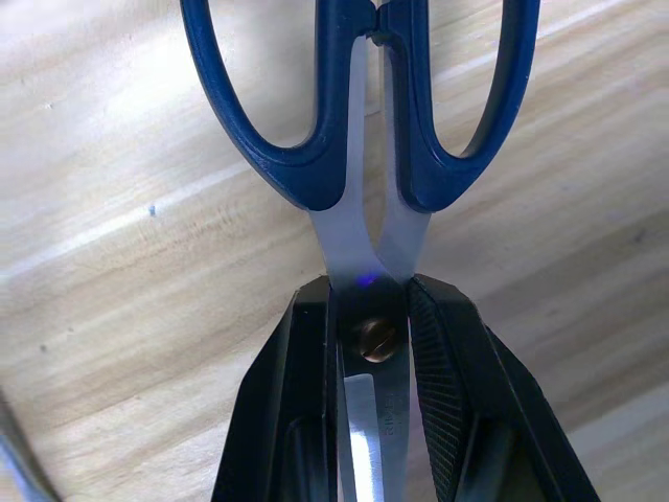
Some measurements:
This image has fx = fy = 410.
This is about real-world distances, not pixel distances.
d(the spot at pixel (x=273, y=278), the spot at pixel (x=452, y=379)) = 0.093 metres.
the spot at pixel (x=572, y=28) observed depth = 0.156 metres.
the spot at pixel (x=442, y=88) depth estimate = 0.155 metres.
